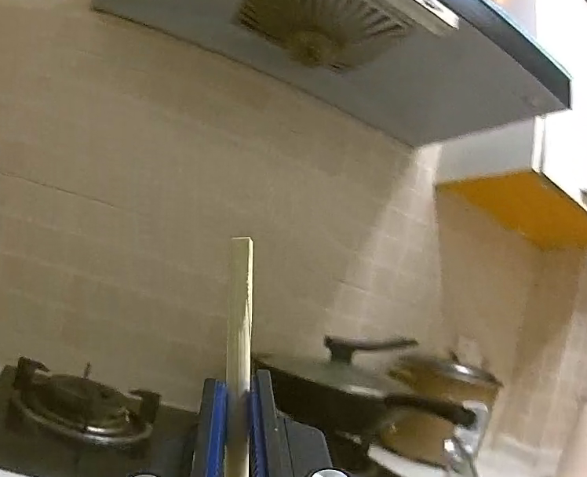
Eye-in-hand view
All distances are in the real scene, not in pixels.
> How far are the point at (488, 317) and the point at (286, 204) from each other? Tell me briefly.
About 0.755 metres, straight-line.
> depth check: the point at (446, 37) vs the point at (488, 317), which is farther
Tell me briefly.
The point at (488, 317), by depth.
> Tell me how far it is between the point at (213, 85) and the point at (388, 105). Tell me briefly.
Around 0.413 metres, point to point.
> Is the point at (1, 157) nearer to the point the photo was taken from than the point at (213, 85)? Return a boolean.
true
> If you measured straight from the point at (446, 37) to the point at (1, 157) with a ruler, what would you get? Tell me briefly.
Estimated: 0.873 metres.
